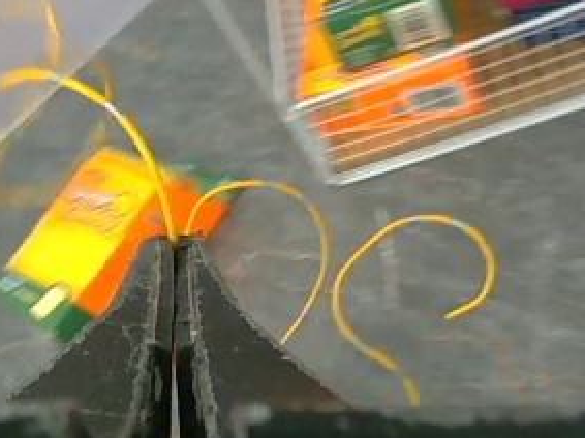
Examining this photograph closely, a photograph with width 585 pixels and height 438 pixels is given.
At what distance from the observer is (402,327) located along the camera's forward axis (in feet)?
1.513

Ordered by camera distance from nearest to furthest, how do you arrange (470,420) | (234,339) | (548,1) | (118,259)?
(470,420) < (234,339) < (548,1) < (118,259)

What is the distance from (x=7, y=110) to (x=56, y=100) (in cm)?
5.9

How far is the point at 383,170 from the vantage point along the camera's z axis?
0.521 metres

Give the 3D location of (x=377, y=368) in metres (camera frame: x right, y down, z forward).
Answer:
(0.044, 0.080, 0.453)

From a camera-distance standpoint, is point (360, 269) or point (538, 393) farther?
point (360, 269)

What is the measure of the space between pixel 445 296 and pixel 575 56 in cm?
16.0

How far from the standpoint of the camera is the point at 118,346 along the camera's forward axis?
0.316 ft

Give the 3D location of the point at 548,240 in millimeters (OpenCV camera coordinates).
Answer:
(136, 11, 457)

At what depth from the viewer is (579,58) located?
1.598 feet

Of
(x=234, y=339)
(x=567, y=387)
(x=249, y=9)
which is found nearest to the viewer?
(x=234, y=339)

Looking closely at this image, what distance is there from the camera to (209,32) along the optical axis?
671mm

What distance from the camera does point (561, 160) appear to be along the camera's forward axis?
0.480 m

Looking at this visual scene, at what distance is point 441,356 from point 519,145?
139 millimetres

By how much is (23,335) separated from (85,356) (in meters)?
0.503

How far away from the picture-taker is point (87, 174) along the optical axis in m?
0.525

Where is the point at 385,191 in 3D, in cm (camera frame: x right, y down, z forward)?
(5.6, -1.8, 51.5)

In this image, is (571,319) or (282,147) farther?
(282,147)

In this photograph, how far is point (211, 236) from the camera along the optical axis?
547mm

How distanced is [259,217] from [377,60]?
0.424 feet

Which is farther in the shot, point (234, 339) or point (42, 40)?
point (42, 40)

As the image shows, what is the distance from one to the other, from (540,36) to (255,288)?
22.1 cm

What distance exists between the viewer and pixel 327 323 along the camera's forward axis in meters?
0.479
